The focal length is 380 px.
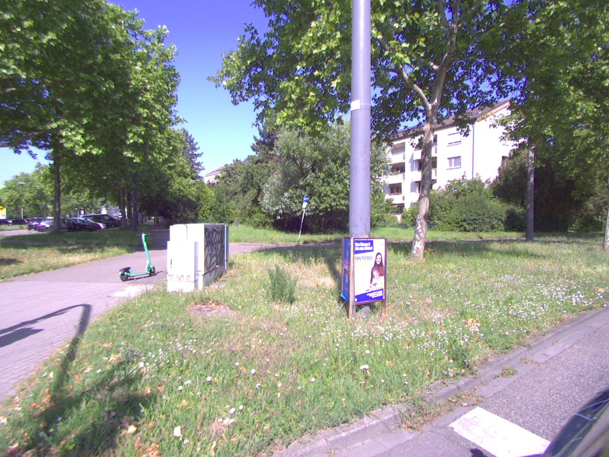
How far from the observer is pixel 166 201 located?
143ft

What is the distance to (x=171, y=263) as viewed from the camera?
8043 millimetres

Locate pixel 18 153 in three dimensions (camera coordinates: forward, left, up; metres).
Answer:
(19.49, 15.33, 3.88)

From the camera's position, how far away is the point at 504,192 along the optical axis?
41747 mm

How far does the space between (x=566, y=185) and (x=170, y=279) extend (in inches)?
1664

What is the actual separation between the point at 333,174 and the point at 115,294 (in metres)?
23.4

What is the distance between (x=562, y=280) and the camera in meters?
8.74

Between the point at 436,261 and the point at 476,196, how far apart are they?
29.1 m

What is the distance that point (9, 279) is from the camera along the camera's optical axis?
10.1 m

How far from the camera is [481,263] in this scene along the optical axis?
36.0 ft

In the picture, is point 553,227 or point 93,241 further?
point 553,227

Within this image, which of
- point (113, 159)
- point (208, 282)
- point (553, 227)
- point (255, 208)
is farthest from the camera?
point (553, 227)

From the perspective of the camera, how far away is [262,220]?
34.7 m

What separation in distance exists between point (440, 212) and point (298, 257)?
83.4 feet

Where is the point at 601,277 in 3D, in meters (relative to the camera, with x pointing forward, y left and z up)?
(9.73, -7.15, -1.12)

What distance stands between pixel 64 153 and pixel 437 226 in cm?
2959

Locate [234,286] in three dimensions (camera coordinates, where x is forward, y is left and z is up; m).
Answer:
(7.63, 1.42, -1.12)

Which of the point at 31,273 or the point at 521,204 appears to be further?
the point at 521,204

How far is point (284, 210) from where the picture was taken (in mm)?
28943

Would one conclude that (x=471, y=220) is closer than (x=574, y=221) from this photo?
Yes

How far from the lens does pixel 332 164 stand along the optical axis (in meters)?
27.5

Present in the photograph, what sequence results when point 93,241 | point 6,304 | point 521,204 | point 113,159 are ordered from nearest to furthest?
point 6,304 → point 93,241 → point 113,159 → point 521,204

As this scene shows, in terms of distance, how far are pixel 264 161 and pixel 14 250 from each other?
954 inches
